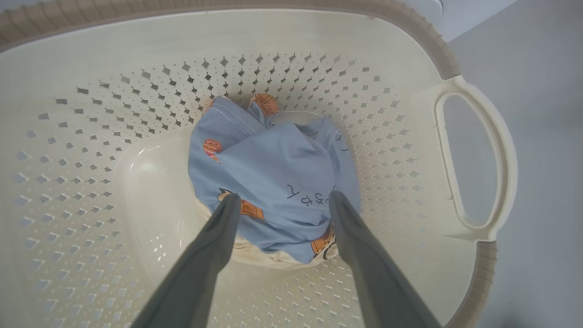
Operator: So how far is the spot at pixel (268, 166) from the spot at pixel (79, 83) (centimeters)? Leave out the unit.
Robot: 14.4
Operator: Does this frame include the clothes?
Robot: Yes.
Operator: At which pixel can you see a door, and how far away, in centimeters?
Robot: Not in view.
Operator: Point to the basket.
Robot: (68, 68)
